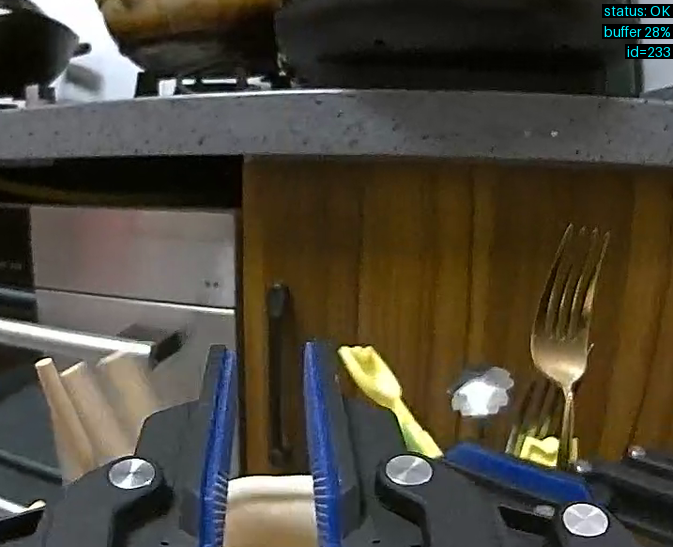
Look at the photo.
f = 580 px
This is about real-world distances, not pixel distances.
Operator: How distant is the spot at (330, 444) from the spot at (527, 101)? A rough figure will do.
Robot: approx. 12 inches
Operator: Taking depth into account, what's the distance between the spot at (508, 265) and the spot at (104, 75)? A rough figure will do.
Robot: approx. 36 inches
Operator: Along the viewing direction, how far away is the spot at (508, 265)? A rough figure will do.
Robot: approx. 16 inches
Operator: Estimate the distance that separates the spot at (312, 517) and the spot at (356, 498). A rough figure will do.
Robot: approx. 4 inches
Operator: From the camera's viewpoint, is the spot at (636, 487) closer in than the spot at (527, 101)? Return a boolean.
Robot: true
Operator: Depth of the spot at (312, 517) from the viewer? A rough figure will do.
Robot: approx. 7 inches
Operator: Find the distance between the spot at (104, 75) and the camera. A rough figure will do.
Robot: approx. 40 inches
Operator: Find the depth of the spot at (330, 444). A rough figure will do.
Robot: approx. 4 inches
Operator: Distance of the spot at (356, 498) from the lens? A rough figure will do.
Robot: approx. 3 inches
